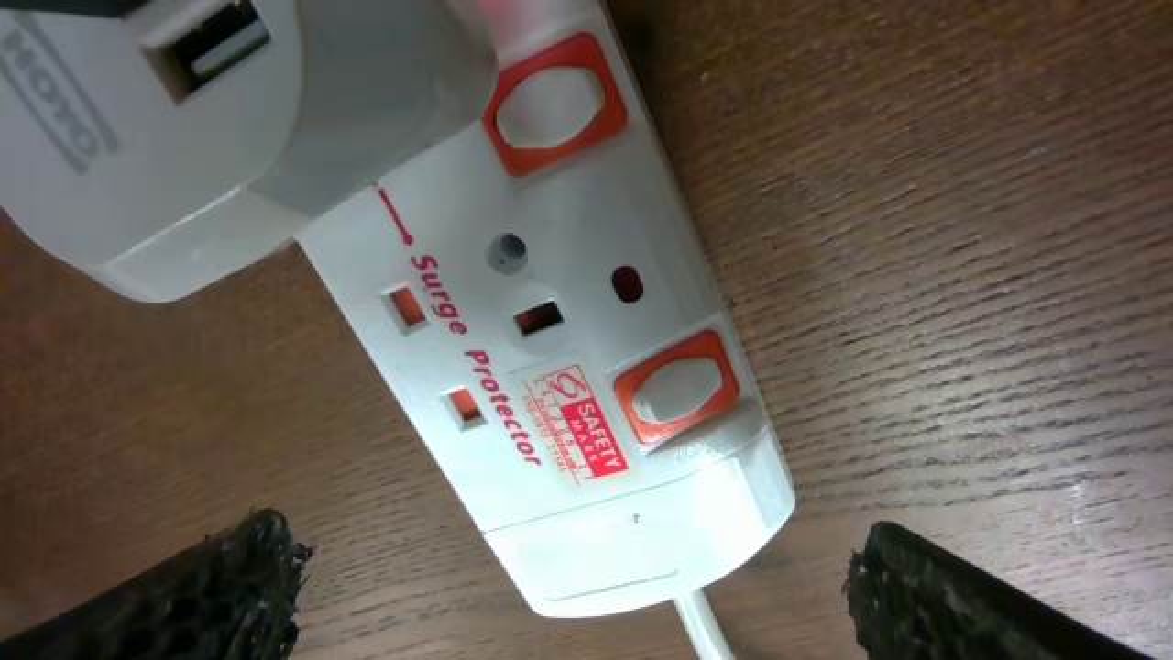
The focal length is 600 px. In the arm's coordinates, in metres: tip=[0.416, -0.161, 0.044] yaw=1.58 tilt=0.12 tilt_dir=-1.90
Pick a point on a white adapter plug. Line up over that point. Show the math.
White adapter plug: at (202, 127)
Spot straight below the gripper: (595, 461)
Gap right in the image ≈ -0.041 m
Gap up in the image ≈ 0.064 m
Image right, in the arm's axes = (cos(yaw), sin(yaw)) = (cos(1.58), sin(1.58)) = (-0.009, 1.000)
Image up, in the arm's axes = (-sin(yaw), cos(yaw)) = (-1.000, -0.009)
Move = gap right * image right + gap up * image up = -0.041 * (-0.009, 1.000) + 0.064 * (-1.000, -0.009) = (-0.064, -0.042) m
Goal = tip + move = (0.416, -0.161) + (-0.064, -0.042) = (0.352, -0.203) m
Distance to move = sqrt((-0.064)^2 + (-0.042)^2) = 0.077 m
Lined up already (within 0.02 m)? 0.077 >= 0.02, so no
